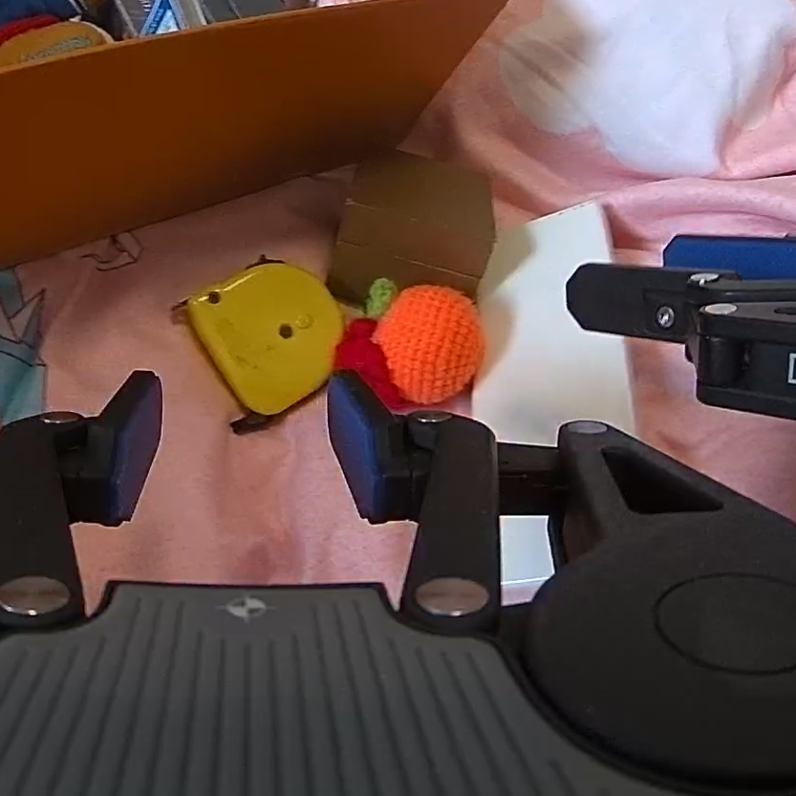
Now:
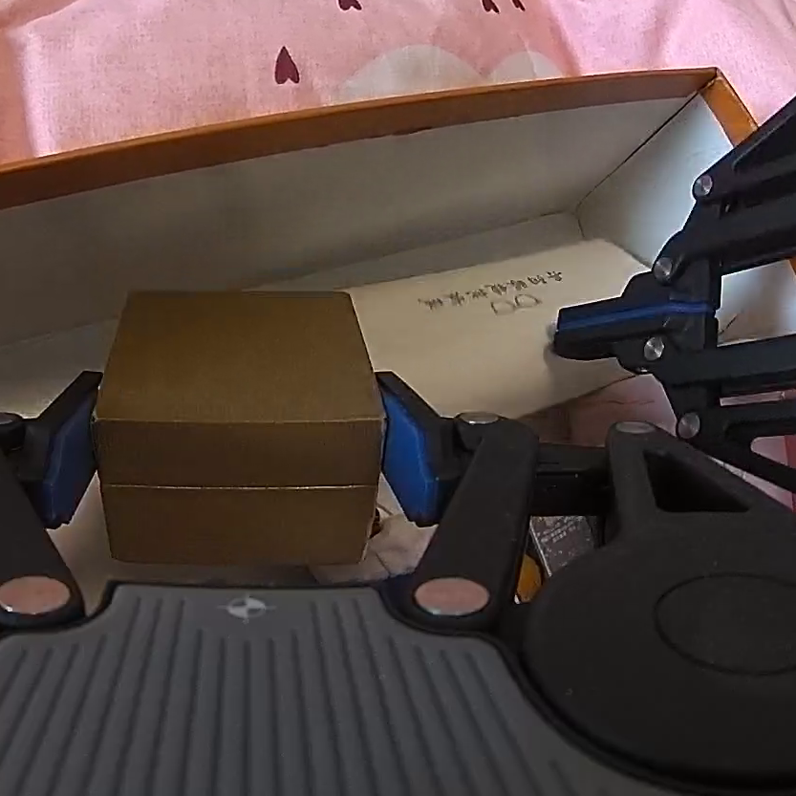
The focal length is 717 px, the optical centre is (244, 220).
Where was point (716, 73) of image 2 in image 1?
out of view
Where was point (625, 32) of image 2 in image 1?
out of view
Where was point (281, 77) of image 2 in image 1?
out of view
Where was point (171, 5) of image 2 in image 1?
out of view
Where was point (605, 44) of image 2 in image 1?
out of view
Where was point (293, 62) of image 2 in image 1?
out of view
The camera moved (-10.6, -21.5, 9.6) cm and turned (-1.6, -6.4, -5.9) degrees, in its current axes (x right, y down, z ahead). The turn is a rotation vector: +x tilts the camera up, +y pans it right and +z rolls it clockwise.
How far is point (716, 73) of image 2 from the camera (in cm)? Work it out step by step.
Match in image 1: out of view, so can't triangulate
Depth ≈ 22.6 cm
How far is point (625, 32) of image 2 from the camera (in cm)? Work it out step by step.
Match in image 1: out of view, so can't triangulate
Depth ≈ 32.0 cm
